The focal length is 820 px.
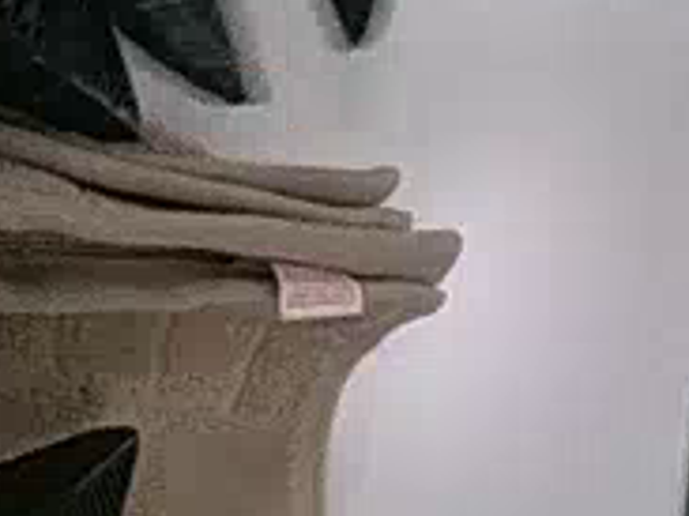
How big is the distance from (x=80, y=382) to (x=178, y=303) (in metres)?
0.037

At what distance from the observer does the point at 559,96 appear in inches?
17.98

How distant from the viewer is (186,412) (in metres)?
0.273

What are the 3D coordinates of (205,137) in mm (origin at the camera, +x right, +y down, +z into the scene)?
(-51, -45, 314)

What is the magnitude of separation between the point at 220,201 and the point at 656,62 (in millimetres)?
372

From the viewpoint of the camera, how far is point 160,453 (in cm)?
26.7

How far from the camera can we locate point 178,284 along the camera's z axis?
26.3 cm

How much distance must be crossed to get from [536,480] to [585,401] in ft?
0.191

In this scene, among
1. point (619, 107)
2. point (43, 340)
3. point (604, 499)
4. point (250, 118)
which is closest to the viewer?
point (43, 340)

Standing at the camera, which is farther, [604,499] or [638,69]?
[638,69]

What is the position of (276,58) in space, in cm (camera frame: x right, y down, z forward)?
(-2.7, -8.2, 34.2)

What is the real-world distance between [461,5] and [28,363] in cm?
28.2

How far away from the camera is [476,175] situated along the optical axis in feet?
1.308

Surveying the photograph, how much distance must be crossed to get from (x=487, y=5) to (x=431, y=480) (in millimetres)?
252

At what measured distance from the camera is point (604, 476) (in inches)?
15.96

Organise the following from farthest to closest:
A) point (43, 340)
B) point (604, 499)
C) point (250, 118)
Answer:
point (604, 499)
point (250, 118)
point (43, 340)

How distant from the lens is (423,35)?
399 millimetres

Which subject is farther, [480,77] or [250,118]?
[480,77]

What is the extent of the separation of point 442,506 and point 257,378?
10.8 cm

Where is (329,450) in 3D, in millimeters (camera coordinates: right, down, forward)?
(-5, 73, 312)

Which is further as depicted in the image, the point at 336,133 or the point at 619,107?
the point at 619,107

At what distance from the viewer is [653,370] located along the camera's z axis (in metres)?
0.453

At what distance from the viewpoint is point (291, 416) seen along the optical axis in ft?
0.943
